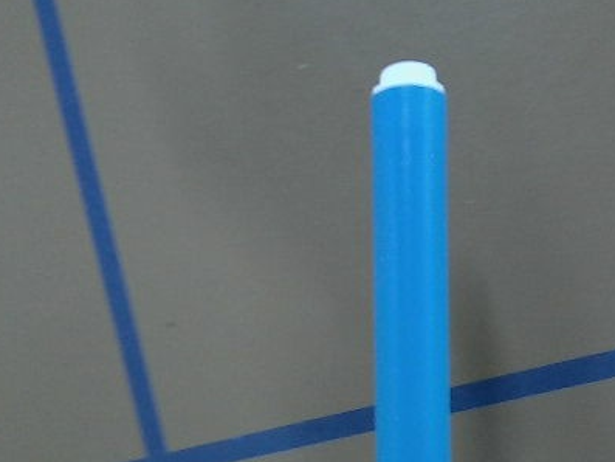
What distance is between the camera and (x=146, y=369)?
29.4 cm

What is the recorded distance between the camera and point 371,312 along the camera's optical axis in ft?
0.896

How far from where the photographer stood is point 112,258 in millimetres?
298

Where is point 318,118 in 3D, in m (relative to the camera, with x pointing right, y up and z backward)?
(0.004, 0.043, -0.278)

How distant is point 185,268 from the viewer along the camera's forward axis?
0.953ft

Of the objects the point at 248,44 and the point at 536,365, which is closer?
the point at 536,365

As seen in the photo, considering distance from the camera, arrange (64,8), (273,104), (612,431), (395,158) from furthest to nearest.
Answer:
(64,8) → (273,104) → (612,431) → (395,158)

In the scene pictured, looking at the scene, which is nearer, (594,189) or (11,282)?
(594,189)

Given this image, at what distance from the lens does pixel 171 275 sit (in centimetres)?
29.2

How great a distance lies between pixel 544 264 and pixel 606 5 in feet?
0.312

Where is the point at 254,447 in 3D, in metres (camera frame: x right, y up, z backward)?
(-0.021, -0.086, -0.283)

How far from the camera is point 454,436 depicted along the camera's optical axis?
10.46 inches

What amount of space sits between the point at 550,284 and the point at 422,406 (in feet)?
0.443

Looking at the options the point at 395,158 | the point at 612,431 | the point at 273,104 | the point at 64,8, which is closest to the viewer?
the point at 395,158

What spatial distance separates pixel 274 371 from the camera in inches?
11.10

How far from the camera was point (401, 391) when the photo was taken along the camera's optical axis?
14.2 centimetres

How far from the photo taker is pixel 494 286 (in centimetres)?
26.2

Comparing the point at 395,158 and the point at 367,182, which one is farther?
the point at 367,182

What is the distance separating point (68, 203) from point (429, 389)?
20.6 cm

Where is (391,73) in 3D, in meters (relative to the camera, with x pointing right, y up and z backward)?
(0.017, 0.032, -0.147)

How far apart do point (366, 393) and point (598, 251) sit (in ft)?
0.333

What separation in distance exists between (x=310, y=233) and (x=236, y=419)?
80 millimetres

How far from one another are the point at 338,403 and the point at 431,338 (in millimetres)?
142
